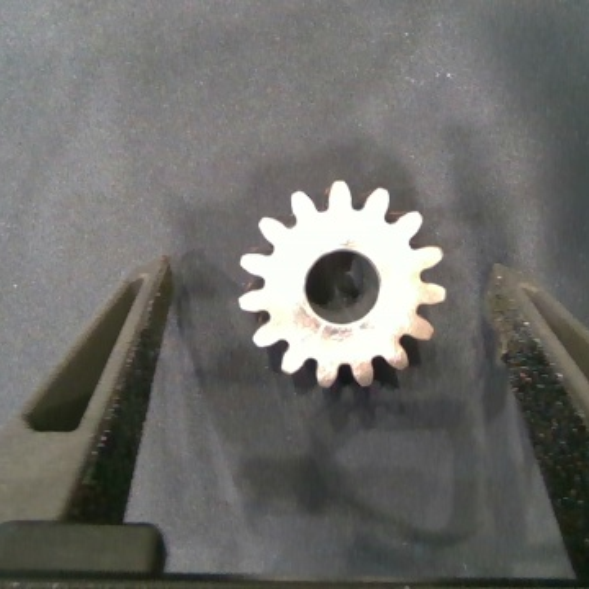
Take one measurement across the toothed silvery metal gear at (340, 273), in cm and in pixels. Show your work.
Physical size: about 3.8 cm
Edges: (337, 182), (344, 363)
Apparent size = sqrt((344 - 337)^2 + (363 - 182)^2) = 181 px
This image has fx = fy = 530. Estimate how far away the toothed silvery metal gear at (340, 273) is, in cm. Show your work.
Distance from the camera = focal length * physical size / apparent size = 530 * 3.8 / 181 = 11.1 cm
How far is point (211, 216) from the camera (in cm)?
13.1
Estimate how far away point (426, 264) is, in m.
0.112
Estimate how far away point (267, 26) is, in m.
0.125
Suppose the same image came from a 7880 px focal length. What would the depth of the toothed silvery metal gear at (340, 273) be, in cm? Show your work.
Distance from the camera = focal length * physical size / apparent size = 7880 * 3.8 / 181 = 165.4 cm
